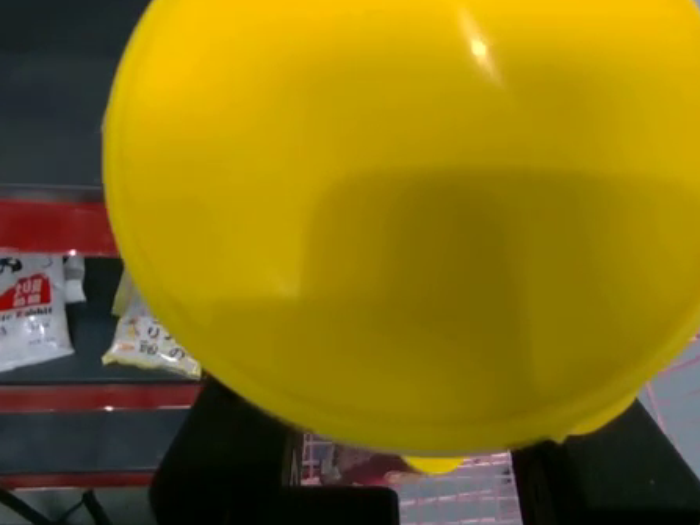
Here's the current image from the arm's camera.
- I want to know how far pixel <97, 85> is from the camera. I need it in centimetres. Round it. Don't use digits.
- Thirty-eight centimetres
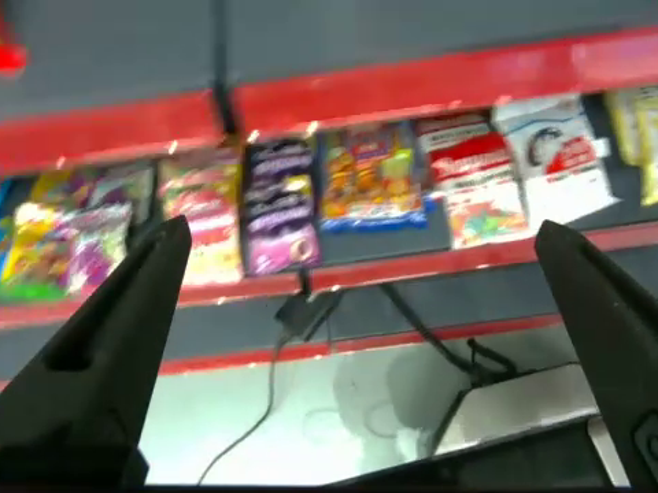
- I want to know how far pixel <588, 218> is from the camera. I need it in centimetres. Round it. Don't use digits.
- Sixty-nine centimetres
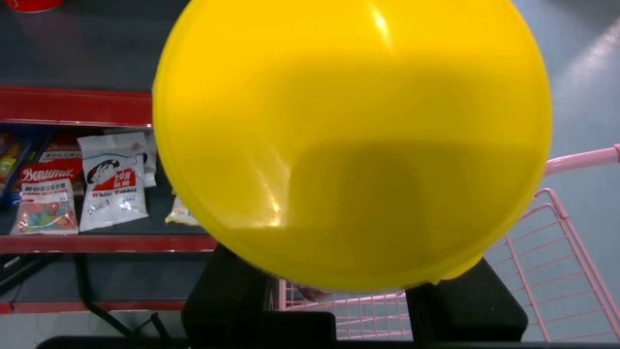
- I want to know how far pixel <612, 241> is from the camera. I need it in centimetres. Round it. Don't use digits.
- One hundred thirty-six centimetres
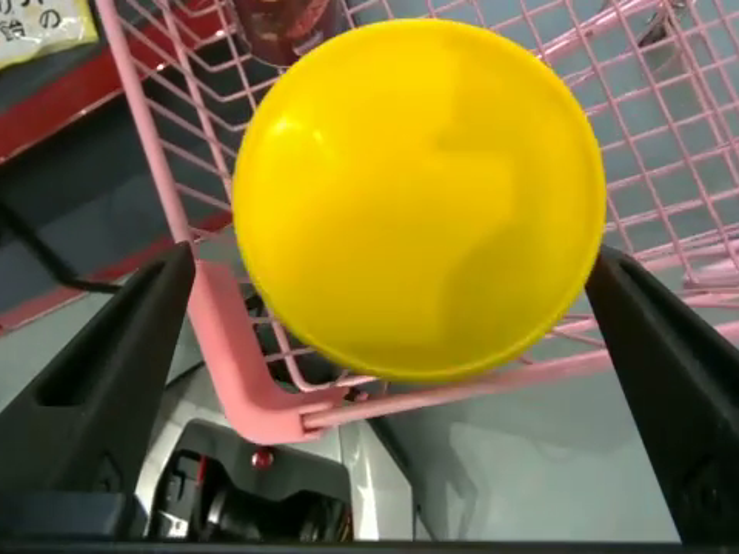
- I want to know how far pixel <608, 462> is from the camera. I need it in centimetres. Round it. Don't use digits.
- Eighty-one centimetres
